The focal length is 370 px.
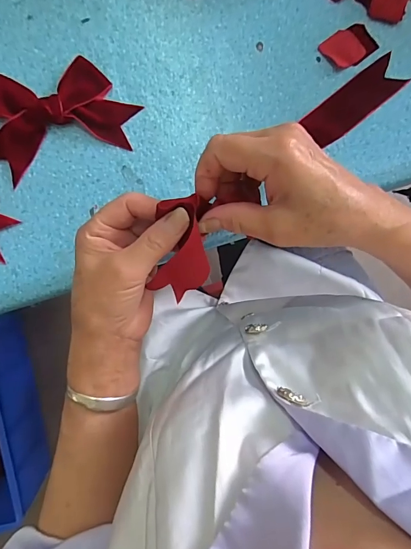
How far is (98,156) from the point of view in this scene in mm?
358

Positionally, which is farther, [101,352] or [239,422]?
[101,352]

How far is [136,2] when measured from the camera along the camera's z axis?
0.35 m

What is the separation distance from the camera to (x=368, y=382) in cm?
21.8

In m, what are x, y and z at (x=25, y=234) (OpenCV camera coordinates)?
(-0.171, -0.038, 0.356)

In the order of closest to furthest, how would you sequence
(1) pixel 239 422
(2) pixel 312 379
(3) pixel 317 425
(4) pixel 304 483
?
1. (4) pixel 304 483
2. (3) pixel 317 425
3. (1) pixel 239 422
4. (2) pixel 312 379

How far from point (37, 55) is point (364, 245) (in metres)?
0.34

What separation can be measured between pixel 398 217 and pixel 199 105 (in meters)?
0.21

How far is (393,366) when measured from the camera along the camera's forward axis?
0.22 m

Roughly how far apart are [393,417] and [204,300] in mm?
288

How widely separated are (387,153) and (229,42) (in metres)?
0.19

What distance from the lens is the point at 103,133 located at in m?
0.35

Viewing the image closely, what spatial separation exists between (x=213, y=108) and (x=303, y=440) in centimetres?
30.2

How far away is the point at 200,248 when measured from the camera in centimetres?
28.6

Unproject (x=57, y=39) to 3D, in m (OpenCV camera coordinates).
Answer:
(-0.138, -0.218, 0.348)

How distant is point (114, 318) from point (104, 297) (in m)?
0.02

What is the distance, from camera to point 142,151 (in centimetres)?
36.1

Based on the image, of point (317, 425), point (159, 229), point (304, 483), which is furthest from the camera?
point (159, 229)

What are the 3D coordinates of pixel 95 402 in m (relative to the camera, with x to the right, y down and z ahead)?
(-0.086, 0.101, 0.293)

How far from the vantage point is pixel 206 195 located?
274 mm

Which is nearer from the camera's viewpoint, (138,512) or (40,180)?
(138,512)

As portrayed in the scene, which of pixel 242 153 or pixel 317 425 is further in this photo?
pixel 242 153

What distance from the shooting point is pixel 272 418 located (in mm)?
221
